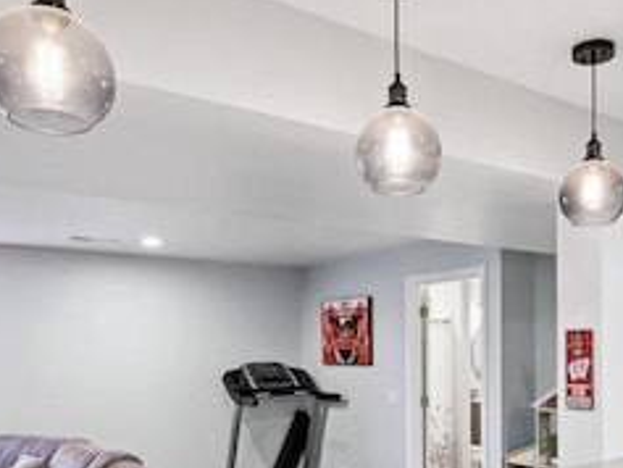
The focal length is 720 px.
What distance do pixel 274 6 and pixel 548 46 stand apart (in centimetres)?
82

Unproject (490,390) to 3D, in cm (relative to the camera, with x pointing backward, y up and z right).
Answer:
(-508, -117, 133)

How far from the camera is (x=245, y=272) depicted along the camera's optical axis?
7.14 metres

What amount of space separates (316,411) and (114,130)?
525 cm

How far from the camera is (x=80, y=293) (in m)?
6.29

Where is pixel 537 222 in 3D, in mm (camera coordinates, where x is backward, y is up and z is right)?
(-3427, 45, 1110)

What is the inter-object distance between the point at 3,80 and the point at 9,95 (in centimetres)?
2

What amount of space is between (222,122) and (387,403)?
455 cm

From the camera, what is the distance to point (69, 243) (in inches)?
232

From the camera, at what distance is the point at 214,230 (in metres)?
5.21

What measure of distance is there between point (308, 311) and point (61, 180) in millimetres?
4566

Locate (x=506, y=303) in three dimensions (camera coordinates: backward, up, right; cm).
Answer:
(-510, -52, 144)

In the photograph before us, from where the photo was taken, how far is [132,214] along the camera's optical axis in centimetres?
460

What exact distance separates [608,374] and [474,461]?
4183mm

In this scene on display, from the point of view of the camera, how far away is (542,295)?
529cm

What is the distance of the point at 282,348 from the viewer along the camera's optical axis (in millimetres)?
7260

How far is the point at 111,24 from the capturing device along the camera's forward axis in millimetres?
1818

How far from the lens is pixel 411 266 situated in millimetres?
5946
